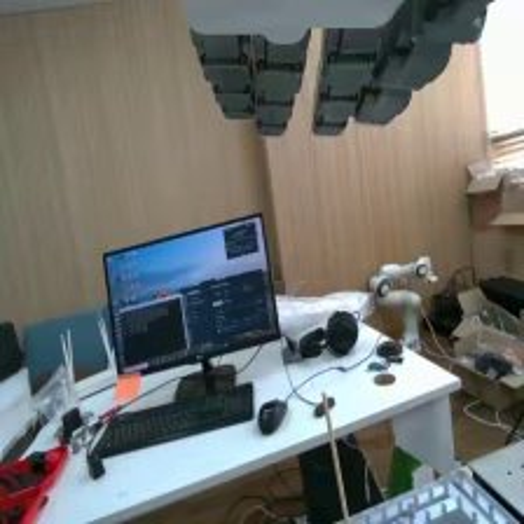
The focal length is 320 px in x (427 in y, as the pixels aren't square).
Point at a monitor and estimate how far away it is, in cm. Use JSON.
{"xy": [195, 293], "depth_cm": 107.5}
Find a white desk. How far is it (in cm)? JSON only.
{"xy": [356, 391], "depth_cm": 87.3}
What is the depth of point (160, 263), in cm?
107.8
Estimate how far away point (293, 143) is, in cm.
268.1
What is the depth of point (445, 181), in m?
3.053
